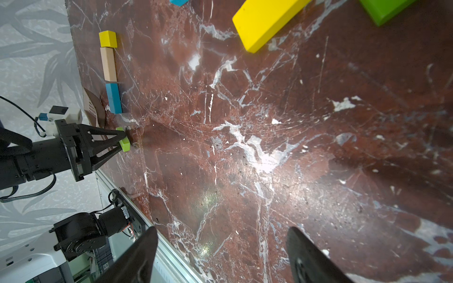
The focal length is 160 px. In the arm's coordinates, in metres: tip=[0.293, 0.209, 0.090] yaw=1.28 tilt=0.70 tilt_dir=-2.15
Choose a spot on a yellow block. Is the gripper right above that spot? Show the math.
Yellow block: pixel (107, 39)
Going straight down, the gripper lands at: (276, 178)
Gap right in the image ≈ -0.332 m
Gap up in the image ≈ 0.166 m
Image right, in the arm's axes = (cos(yaw), sin(yaw)) = (cos(1.28), sin(1.28)) = (0.287, 0.958)
Image up, in the arm's axes = (-sin(yaw), cos(yaw)) = (-0.958, 0.287)
Move = gap right · image right + gap up · image up = -0.332 · (0.287, 0.958) + 0.166 · (-0.958, 0.287) = (-0.254, -0.270) m
Target = tip + move = (0.293, 0.209) + (-0.254, -0.270) = (0.039, -0.061) m
Distance to move = √((-0.254)² + (-0.270)²) = 0.371 m
Lined up (within 0.02 m)? 0.371 ≥ 0.02, so no
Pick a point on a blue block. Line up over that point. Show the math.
Blue block: pixel (113, 98)
Going straight down, the gripper lands at: (276, 178)
Gap right in the image ≈ -0.355 m
Gap up in the image ≈ 0.064 m
Image right, in the arm's axes = (cos(yaw), sin(yaw)) = (cos(1.28), sin(1.28)) = (0.287, 0.958)
Image up, in the arm's axes = (-sin(yaw), cos(yaw)) = (-0.958, 0.287)
Move = gap right · image right + gap up · image up = -0.355 · (0.287, 0.958) + 0.064 · (-0.958, 0.287) = (-0.163, -0.322) m
Target = tip + move = (0.293, 0.209) + (-0.163, -0.322) = (0.130, -0.113) m
Distance to move = √((-0.163)² + (-0.322)²) = 0.361 m
Lined up already (within 0.02 m)? 0.361 ≥ 0.02, so no
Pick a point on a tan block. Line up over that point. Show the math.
Tan block: pixel (108, 64)
Going straight down, the gripper lands at: (276, 178)
Gap right in the image ≈ -0.352 m
Gap up in the image ≈ 0.126 m
Image right, in the arm's axes = (cos(yaw), sin(yaw)) = (cos(1.28), sin(1.28)) = (0.287, 0.958)
Image up, in the arm's axes = (-sin(yaw), cos(yaw)) = (-0.958, 0.287)
Move = gap right · image right + gap up · image up = -0.352 · (0.287, 0.958) + 0.126 · (-0.958, 0.287) = (-0.222, -0.301) m
Target = tip + move = (0.293, 0.209) + (-0.222, -0.301) = (0.071, -0.092) m
Distance to move = √((-0.222)² + (-0.301)²) = 0.374 m
Lined up already (within 0.02 m)? 0.374 ≥ 0.02, so no
